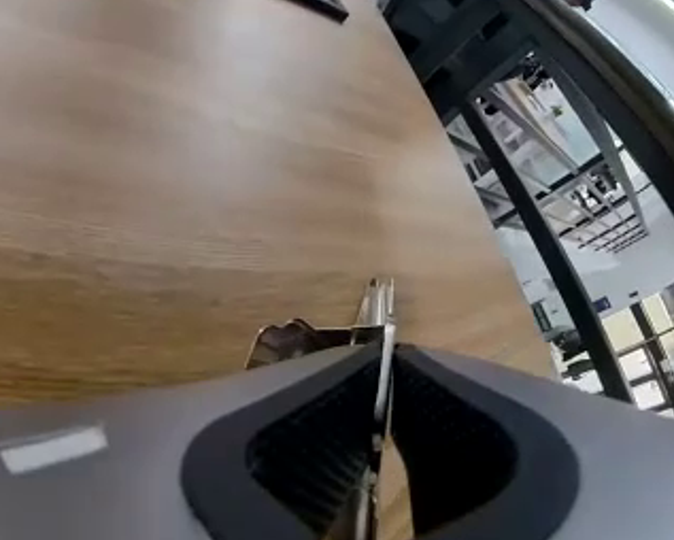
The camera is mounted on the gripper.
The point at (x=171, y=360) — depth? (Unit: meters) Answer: Maybe 0.126 m.
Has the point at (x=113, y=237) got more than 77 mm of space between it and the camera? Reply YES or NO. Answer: YES
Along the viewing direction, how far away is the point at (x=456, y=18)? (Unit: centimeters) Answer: I'd estimate 51.2 cm.
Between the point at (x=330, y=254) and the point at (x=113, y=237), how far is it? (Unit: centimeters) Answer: The distance is about 11.5 cm.
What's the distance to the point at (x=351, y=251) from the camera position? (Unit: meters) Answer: Maybe 0.208 m.
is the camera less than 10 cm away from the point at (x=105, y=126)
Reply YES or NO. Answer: NO
